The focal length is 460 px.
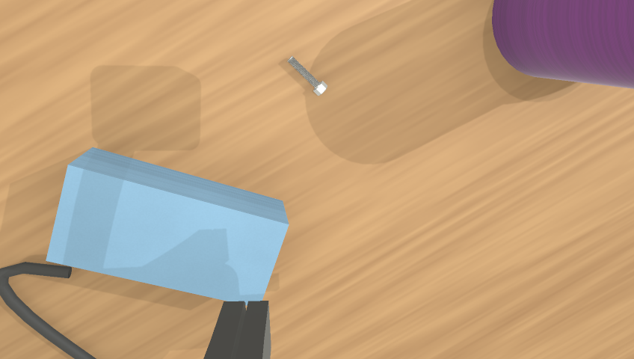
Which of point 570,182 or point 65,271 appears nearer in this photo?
point 65,271

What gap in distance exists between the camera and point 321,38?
23.8cm

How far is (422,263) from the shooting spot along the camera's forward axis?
0.28 metres

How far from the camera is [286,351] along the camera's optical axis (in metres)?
0.29

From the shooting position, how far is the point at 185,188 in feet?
0.73

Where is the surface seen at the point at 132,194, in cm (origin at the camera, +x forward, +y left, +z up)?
(20.9, 8.3, -0.7)

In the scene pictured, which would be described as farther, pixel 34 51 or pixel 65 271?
pixel 65 271

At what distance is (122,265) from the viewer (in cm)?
21.8

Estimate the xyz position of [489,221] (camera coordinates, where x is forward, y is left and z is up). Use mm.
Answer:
(284, -105, -26)

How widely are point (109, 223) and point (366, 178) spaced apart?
0.443 feet

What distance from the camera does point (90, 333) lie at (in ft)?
0.86

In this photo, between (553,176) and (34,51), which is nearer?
(34,51)

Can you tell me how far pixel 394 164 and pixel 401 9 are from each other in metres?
0.08

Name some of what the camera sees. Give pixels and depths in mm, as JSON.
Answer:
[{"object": "bolt", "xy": [309, 77], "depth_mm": 238}, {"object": "block", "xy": [166, 228], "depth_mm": 216}]

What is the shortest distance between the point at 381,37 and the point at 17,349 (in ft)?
0.87

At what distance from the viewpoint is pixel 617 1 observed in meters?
0.17

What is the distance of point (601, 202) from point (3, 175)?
34.2 cm

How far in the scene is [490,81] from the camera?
258 millimetres
